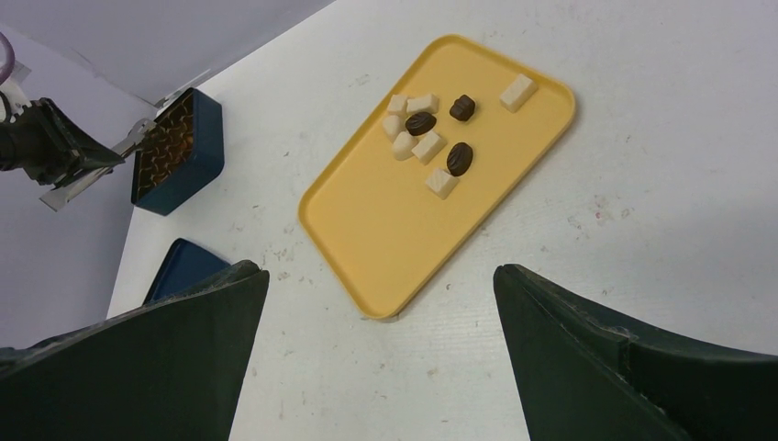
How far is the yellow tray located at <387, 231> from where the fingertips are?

I estimate 30.2 cm.

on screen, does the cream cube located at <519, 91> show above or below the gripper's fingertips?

The cream cube located at <519, 91> appears above the gripper's fingertips in the frame.

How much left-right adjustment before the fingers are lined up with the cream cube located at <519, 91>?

13.9 cm right, more or less.

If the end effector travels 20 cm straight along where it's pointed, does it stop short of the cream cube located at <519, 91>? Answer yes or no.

Yes.

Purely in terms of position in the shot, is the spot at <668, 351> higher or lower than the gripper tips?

In the shot, the spot at <668, 351> appears lower than the gripper tips.

